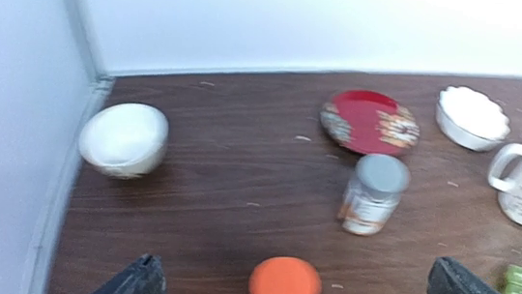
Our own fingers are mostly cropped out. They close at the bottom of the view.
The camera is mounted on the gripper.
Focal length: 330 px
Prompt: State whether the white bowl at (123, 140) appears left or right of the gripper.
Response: left

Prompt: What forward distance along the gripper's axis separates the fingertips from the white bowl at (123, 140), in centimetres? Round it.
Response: 32 centimetres

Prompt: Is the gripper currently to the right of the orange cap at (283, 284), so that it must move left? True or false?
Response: true

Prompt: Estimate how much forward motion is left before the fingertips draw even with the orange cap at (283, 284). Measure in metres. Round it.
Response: 0.10 metres

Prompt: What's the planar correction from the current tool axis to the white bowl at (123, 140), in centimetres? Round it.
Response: 26 centimetres to the left and 13 centimetres down

